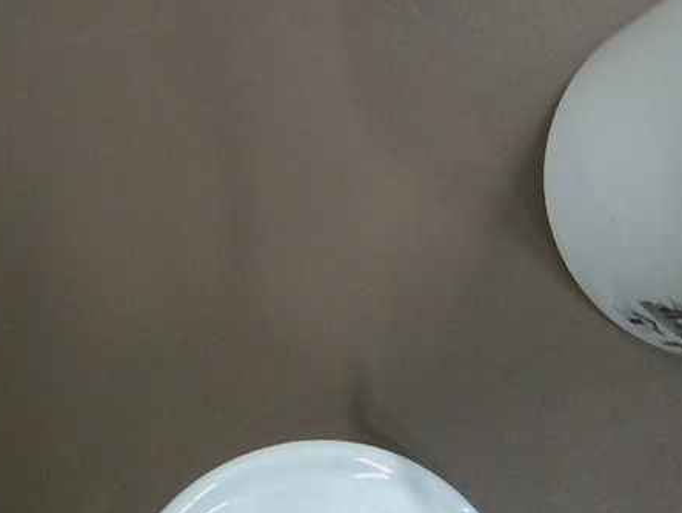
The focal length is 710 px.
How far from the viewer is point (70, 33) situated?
18.9 centimetres

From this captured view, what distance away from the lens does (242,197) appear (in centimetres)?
19.4

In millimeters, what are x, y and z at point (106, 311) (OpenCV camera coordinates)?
(-63, 15, 188)

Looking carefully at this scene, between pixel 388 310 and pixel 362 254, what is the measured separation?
0.055ft

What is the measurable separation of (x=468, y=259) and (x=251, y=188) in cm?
6.3

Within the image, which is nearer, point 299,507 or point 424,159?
point 299,507

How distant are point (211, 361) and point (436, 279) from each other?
0.215ft

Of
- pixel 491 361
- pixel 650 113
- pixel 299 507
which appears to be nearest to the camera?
pixel 650 113

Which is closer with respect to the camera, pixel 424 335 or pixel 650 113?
pixel 650 113

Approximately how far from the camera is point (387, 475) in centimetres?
18.2

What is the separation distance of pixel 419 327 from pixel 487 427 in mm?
34

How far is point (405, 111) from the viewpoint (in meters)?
0.201

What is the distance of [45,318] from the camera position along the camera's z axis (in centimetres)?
18.5

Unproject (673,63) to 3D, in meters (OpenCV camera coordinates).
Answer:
(0.063, -0.036, 0.140)

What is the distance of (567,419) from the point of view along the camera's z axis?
0.663 ft

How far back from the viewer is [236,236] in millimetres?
193

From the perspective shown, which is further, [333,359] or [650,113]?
[333,359]

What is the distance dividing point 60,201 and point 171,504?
84 mm

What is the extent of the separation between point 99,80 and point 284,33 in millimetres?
52

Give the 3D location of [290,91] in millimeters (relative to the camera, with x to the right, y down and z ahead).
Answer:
(-14, -45, 197)

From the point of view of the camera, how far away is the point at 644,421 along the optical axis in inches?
8.07

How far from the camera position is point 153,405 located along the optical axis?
0.188 m

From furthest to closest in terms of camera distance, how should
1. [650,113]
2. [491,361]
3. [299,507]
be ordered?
[491,361]
[299,507]
[650,113]
